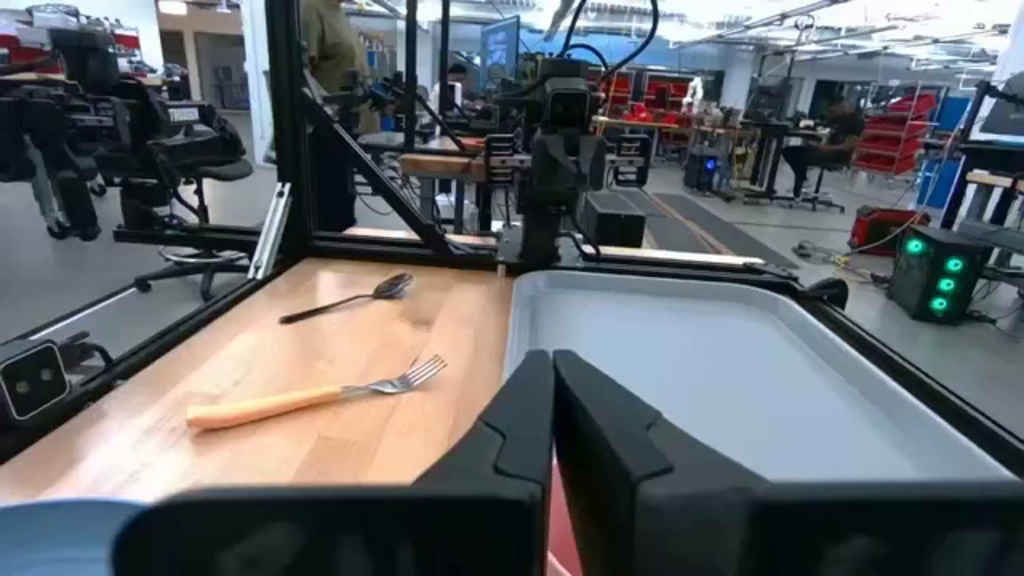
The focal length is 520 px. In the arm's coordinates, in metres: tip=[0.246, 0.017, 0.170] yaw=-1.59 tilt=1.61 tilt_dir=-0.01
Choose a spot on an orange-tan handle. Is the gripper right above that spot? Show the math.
Orange-tan handle: at (232, 415)
Going straight down, the gripper lands: below the image
Gap right in the image ≈ -0.209 m
Gap up in the image ≈ 0.240 m
Image right, in the arm's axes = (cos(yaw), sin(yaw)) = (cos(-1.59), sin(-1.59)) = (-0.019, -1.000)
Image up, in the arm's axes = (-sin(yaw), cos(yaw)) = (1.000, -0.019)
Move = gap right * image right + gap up * image up = -0.209 * (-0.019, -1.000) + 0.240 * (1.000, -0.019) = (0.244, 0.204) m
New position = tip + move = (0.246, 0.017) + (0.244, 0.204) = (0.490, 0.221) m
Distance to move = sqrt(0.244^2 + 0.204^2) = 0.318 m
Lined up (within 0.02 m)? 0.318 >= 0.02, so no
